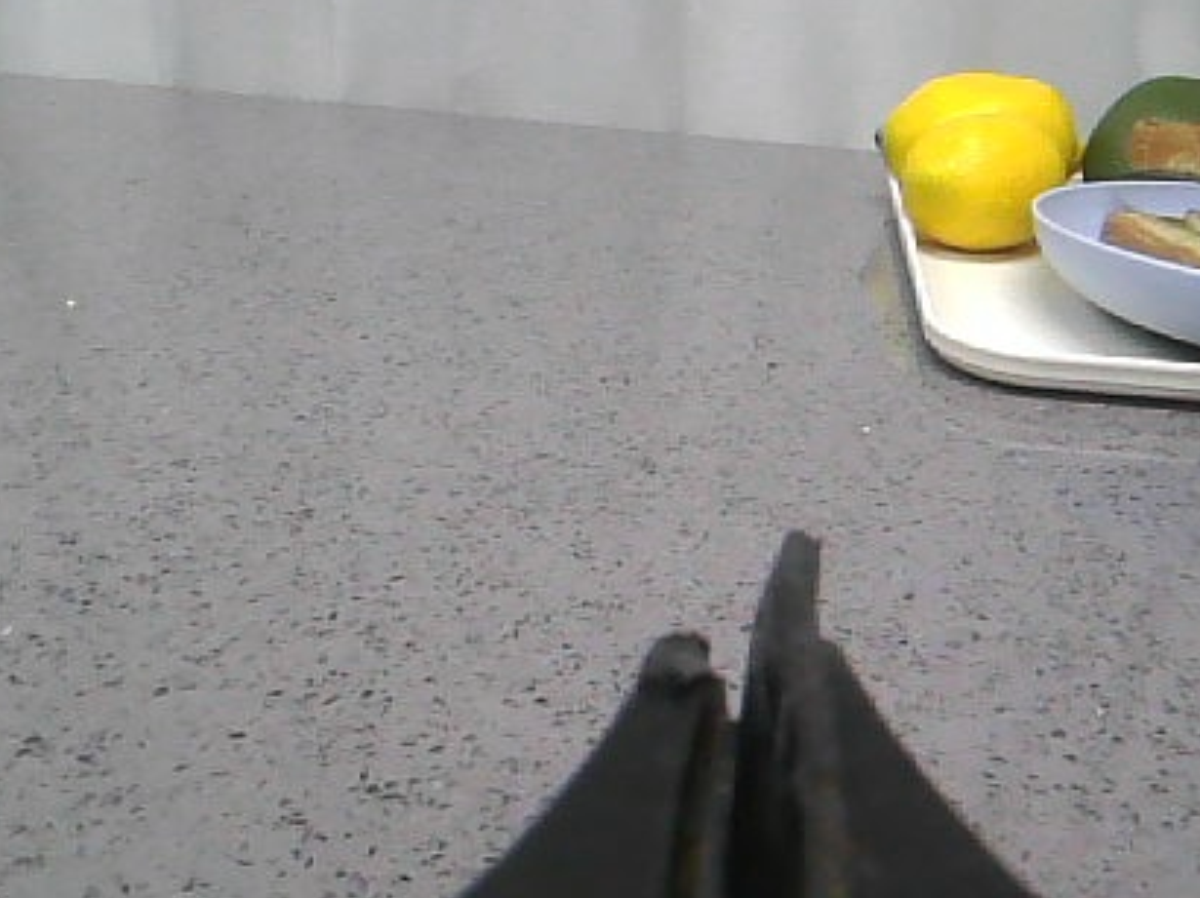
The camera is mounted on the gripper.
Does the width of the lemon seen at (976, 171) exceed 11 cm? Write 1 for yes and 0 for no. 0
